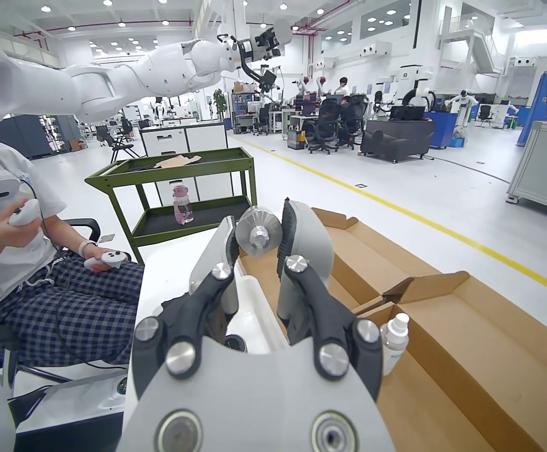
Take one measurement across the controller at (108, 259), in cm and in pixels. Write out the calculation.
Physical size ≈ 12.4 cm
Endpoints: (85, 260), (125, 259)
Size in pixels = √((125 − 85)² + (260 − 259)²) = 40 px
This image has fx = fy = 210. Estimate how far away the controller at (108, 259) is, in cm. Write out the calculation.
Depth = focal length × physical size / size in pixels = 210 × 12.4 / 40 = 65.1 cm
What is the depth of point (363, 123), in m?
4.29
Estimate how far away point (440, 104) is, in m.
3.69
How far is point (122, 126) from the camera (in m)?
5.03
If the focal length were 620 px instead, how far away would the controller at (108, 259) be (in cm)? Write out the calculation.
Depth = focal length × physical size / size in pixels = 620 × 12.4 / 40 = 192.2 cm
